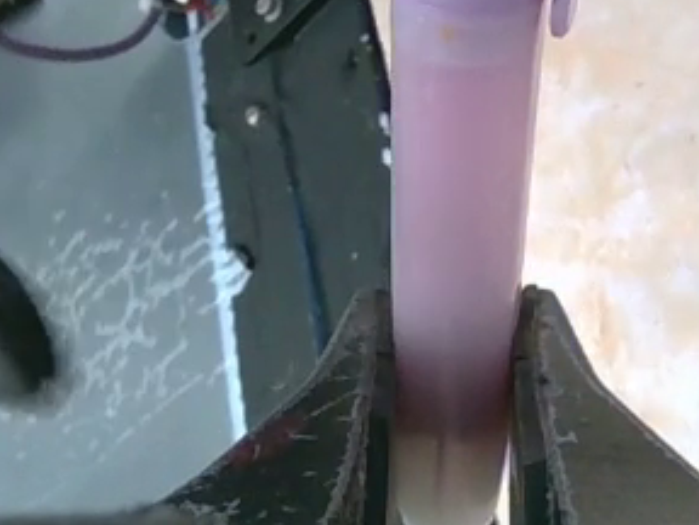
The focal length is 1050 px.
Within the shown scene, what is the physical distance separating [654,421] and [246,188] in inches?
9.85

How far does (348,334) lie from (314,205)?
34.7 centimetres

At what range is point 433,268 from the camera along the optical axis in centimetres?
10.8

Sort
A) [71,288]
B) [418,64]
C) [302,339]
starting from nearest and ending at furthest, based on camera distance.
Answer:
[418,64], [302,339], [71,288]

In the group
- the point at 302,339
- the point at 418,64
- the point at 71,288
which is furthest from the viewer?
the point at 71,288

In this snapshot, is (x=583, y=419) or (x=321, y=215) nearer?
(x=583, y=419)

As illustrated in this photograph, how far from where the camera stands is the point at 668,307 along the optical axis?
317 mm

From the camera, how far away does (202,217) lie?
53.3 cm

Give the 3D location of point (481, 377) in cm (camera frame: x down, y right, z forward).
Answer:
(1.2, 1.4, 10.8)

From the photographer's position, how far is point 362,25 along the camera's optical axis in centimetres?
46.9

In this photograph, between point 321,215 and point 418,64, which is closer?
point 418,64

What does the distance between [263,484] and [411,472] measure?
12mm

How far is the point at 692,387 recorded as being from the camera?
307 millimetres

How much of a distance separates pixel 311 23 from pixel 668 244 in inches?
9.29

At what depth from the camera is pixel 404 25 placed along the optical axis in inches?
3.68

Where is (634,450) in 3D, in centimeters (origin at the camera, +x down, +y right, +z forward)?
(1.6, 2.4, 8.9)

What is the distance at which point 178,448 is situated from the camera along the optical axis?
509mm

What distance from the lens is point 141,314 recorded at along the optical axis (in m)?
0.560

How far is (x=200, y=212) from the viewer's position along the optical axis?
535mm

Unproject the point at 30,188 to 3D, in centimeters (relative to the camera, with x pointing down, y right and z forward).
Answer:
(-4.9, -20.1, 70.5)

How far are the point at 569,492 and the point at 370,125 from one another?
37.9cm

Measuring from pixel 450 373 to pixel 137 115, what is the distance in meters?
0.521
